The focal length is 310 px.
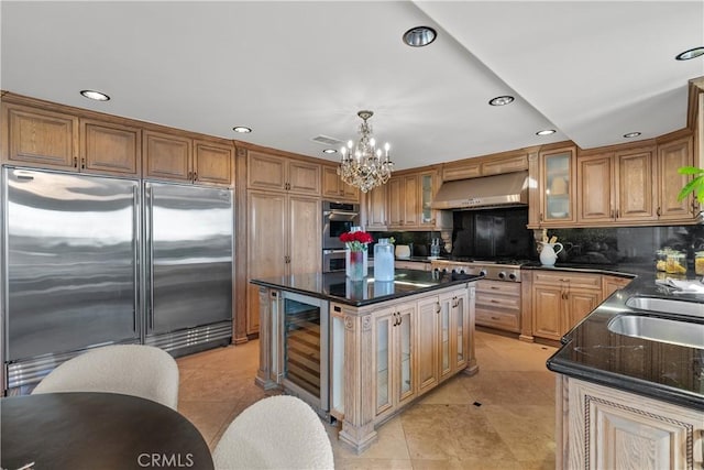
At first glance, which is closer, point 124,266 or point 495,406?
point 495,406

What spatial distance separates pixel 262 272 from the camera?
391cm

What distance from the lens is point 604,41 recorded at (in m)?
1.53

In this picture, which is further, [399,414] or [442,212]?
[442,212]

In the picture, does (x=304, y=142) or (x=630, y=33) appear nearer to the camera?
(x=630, y=33)

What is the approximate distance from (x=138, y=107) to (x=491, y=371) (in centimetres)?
395

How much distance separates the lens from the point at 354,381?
188cm

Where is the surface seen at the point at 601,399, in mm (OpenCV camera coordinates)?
(736, 484, 924)

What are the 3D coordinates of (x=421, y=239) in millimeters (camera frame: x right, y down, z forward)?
(1222, 77, 5473)

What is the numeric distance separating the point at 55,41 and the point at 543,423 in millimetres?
3792

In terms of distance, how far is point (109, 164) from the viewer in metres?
2.89

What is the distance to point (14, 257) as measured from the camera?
2.44 meters

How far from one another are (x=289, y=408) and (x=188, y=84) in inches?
92.3

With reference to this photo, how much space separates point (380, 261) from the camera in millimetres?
2484

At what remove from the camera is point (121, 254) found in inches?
114

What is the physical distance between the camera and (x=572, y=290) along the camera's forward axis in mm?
3410

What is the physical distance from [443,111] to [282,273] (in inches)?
107

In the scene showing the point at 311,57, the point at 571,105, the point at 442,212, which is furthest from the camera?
the point at 442,212

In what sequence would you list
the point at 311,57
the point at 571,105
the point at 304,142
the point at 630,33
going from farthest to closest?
1. the point at 304,142
2. the point at 571,105
3. the point at 311,57
4. the point at 630,33

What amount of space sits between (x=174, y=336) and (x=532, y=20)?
12.4ft

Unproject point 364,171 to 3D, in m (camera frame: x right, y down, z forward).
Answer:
(0.11, -0.56, 2.77)

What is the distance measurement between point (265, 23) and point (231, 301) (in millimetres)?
2906

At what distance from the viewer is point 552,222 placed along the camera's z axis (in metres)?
3.80
